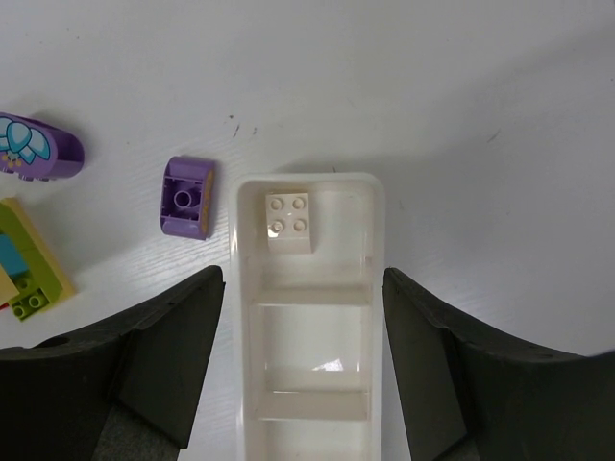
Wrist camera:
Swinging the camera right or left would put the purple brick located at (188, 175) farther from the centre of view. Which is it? right
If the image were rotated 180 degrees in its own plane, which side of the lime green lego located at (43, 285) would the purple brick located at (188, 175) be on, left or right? left
